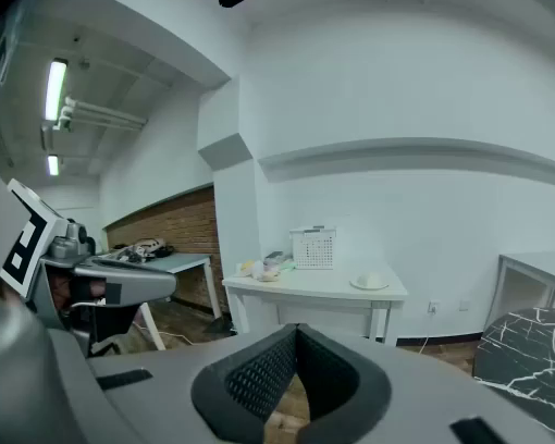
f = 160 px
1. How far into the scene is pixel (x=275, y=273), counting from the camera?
about 71.9 centimetres
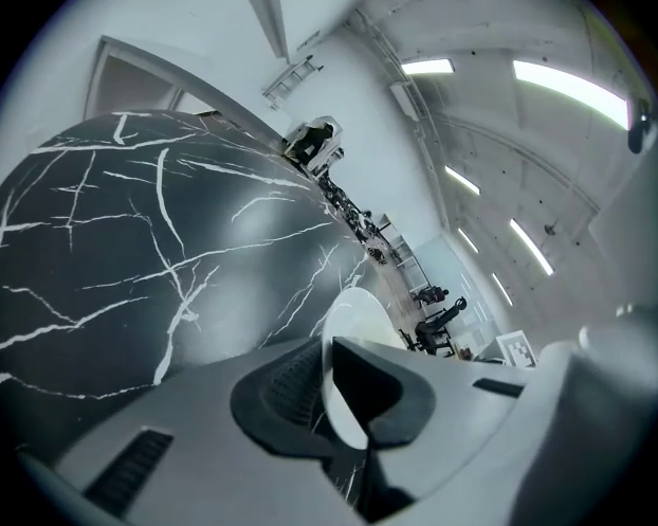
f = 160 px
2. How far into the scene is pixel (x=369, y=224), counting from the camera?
about 444.4 centimetres
